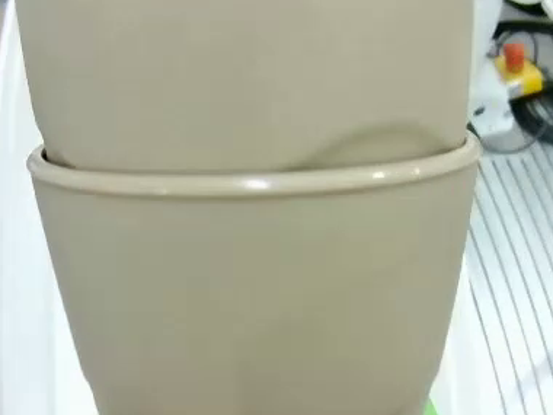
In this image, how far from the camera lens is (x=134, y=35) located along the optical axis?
5.7cm

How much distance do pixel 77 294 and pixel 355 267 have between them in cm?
4.1

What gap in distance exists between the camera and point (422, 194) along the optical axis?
6.8 cm

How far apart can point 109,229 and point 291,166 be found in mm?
24

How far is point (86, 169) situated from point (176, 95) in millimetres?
17

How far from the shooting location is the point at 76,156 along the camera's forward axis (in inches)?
2.60

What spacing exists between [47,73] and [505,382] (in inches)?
26.77

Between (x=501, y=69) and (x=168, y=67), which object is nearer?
(x=168, y=67)

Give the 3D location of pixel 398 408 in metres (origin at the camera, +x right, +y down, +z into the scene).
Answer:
(0.022, 0.034, 0.085)

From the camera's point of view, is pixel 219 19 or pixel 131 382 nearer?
pixel 219 19

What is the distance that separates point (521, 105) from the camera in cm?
87.1

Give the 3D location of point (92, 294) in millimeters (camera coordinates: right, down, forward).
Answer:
(-27, 13, 72)

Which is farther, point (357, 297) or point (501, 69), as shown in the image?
point (501, 69)

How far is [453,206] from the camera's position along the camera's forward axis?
73mm

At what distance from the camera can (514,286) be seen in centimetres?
68.9

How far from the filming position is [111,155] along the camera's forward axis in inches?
2.49

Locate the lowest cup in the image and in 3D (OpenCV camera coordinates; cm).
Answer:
[253, 373], at (-0.3, 2.3, 7.1)

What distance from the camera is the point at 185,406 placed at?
75mm
